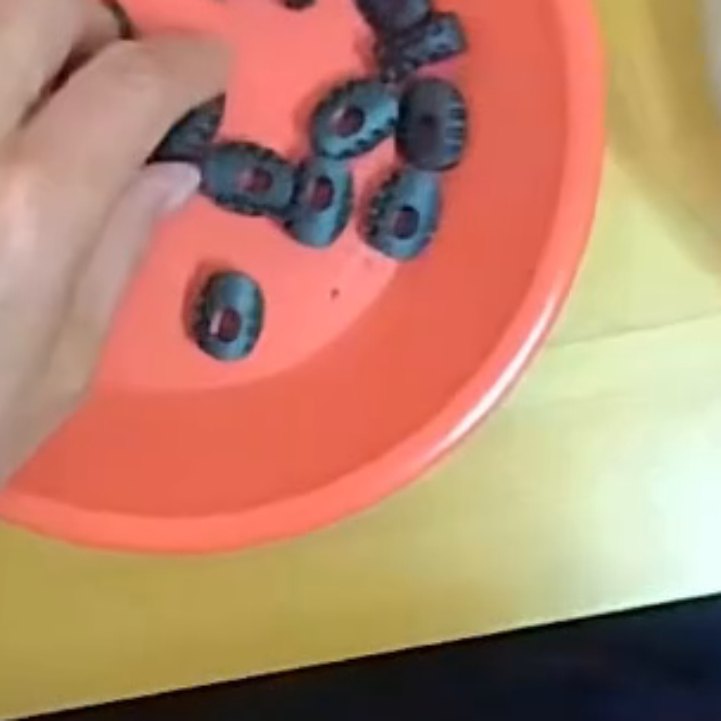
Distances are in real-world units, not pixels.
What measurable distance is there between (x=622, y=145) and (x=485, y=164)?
0.047 meters

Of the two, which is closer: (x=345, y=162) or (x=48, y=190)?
(x=48, y=190)

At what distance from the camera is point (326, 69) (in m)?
0.330

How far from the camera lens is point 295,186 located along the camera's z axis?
1.067ft

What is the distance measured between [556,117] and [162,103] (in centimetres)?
9.5

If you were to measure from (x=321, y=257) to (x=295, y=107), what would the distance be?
3.8 cm

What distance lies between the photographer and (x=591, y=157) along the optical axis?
313 millimetres

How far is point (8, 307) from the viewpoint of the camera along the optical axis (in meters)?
0.253

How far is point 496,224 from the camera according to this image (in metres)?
0.322

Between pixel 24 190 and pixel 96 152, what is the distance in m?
0.018

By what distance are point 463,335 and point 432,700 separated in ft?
0.480

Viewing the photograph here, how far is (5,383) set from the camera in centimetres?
25.9

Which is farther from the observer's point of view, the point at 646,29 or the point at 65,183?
the point at 646,29

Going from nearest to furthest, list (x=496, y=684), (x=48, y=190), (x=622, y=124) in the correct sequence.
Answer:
(x=48, y=190) → (x=622, y=124) → (x=496, y=684)

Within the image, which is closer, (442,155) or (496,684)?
(442,155)

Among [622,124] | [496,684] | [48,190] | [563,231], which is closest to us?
[48,190]

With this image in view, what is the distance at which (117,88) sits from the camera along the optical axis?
0.878 ft

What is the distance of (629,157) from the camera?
0.351 metres

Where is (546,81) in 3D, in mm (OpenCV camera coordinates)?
(43, -65, 315)

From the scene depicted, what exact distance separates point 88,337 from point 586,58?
131 millimetres

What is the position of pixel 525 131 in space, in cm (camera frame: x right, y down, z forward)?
(3.9, -5.4, 31.8)

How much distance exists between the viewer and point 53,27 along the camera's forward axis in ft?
0.913

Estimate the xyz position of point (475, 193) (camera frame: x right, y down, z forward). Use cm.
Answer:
(2.8, -4.1, 32.6)
